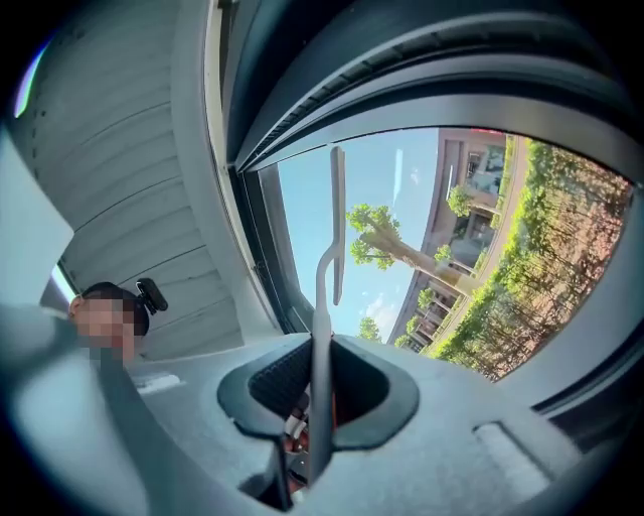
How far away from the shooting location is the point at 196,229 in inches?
45.71

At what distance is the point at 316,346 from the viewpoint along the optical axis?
0.098 metres

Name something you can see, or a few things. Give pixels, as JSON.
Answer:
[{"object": "thin shaft", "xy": [321, 302]}]

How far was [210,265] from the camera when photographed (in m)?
1.359

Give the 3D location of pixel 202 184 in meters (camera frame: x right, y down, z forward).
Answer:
(-0.915, -0.559, 0.902)

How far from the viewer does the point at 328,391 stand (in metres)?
0.081

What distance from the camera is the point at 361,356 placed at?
7.1 cm

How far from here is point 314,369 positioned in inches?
3.57

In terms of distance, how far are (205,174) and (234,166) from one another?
31.19 inches

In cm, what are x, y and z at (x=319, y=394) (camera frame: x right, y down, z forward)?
(-0.3, 8.8, 7.9)

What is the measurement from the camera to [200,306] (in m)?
1.430

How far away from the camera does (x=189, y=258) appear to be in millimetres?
1207
